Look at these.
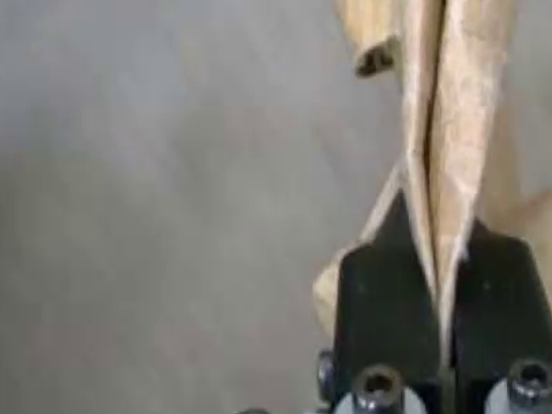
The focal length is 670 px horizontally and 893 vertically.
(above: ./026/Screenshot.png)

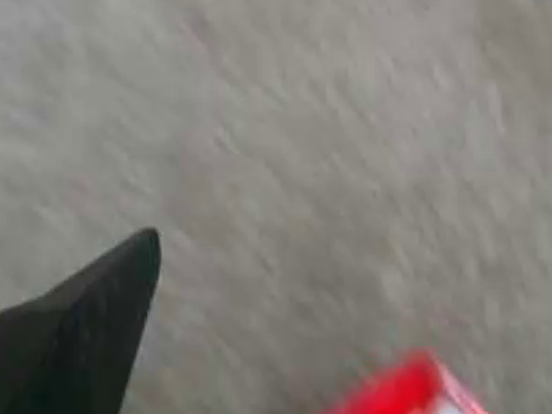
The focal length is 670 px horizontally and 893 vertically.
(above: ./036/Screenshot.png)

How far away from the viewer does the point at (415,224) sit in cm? 20.0 cm
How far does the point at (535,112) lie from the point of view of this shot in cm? 23.4 cm
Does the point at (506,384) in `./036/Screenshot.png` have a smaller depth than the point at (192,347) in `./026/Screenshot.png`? yes
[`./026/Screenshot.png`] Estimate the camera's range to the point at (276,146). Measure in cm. 39.5 cm
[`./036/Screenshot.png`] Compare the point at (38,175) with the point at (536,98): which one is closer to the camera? the point at (38,175)
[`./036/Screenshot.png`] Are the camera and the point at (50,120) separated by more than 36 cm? no
